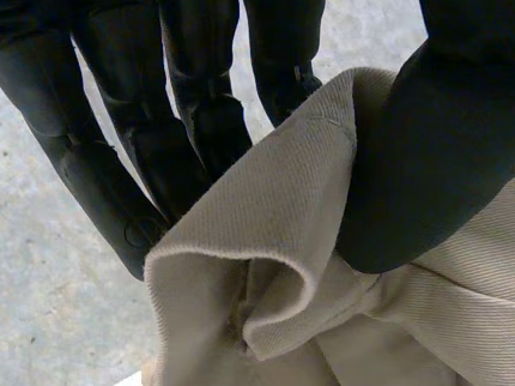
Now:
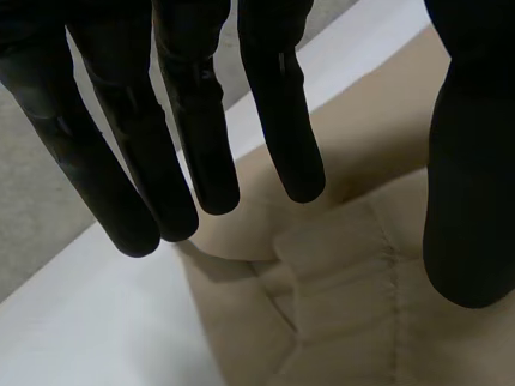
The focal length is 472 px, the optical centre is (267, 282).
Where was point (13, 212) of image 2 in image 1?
[50, 367]
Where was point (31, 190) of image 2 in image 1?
[70, 351]
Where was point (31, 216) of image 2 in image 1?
[63, 372]
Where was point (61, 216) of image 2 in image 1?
[88, 376]
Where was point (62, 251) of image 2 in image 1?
out of view
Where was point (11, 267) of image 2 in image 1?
out of view
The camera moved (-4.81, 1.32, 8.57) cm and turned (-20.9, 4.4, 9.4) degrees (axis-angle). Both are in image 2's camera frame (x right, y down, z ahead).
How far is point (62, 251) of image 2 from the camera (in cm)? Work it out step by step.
Match in image 1: out of view, so can't triangulate
Depth ≈ 51.4 cm
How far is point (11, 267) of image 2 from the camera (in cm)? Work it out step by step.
Match in image 1: out of view, so can't triangulate
Depth ≈ 49.7 cm
